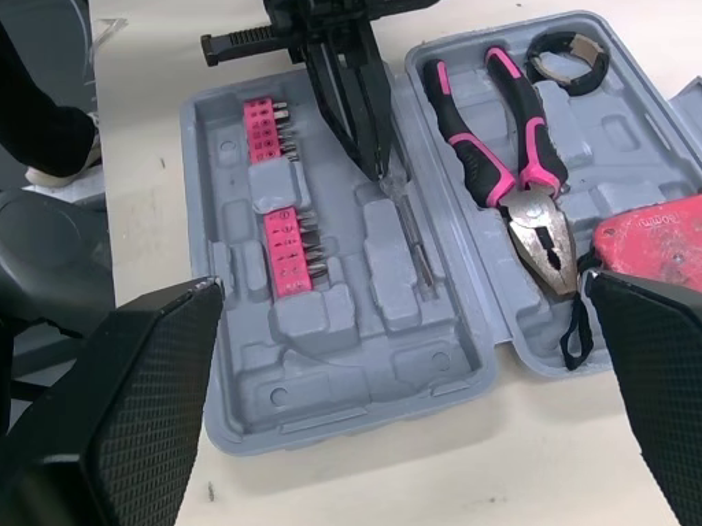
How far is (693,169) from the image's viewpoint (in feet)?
0.842

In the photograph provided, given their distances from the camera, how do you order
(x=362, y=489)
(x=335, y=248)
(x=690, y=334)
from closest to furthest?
1. (x=690, y=334)
2. (x=362, y=489)
3. (x=335, y=248)

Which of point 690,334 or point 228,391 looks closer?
point 690,334

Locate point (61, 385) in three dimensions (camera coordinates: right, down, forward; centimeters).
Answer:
(-3.4, 1.4, 6.3)

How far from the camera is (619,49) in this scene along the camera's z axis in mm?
293

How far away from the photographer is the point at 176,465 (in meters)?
0.076

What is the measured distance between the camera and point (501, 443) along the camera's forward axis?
218mm

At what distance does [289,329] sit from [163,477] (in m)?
0.167

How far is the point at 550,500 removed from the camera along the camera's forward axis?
0.681 ft

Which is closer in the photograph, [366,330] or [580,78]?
[366,330]

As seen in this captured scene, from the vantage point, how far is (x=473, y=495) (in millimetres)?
211

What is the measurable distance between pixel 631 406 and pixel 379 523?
14.6 centimetres

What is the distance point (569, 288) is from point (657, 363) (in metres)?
0.164

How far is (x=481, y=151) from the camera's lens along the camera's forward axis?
269 mm

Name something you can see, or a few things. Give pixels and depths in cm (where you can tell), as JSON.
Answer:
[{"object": "black ring", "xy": [580, 49]}, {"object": "pink tape measure", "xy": [673, 248], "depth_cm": 23.5}]

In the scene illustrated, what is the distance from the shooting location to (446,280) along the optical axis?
0.246 meters

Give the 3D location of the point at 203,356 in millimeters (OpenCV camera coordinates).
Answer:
(-25, 16, 92)

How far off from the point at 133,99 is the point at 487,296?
0.252m
